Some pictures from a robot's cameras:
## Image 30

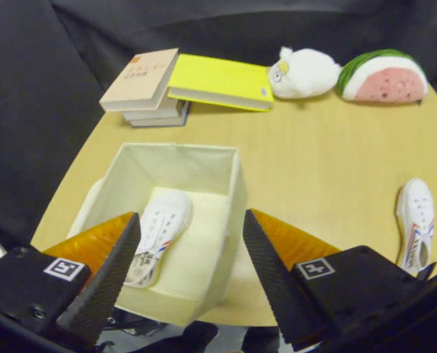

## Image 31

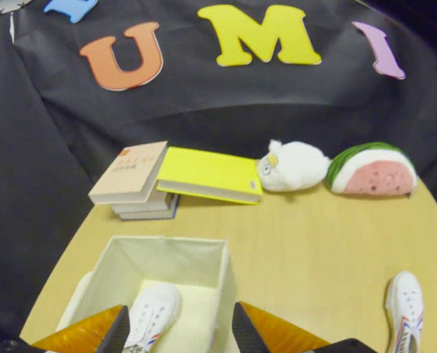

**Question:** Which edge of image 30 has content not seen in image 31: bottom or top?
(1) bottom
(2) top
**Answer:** (1) bottom

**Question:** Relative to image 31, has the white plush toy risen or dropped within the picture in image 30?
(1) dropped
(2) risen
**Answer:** (2) risen

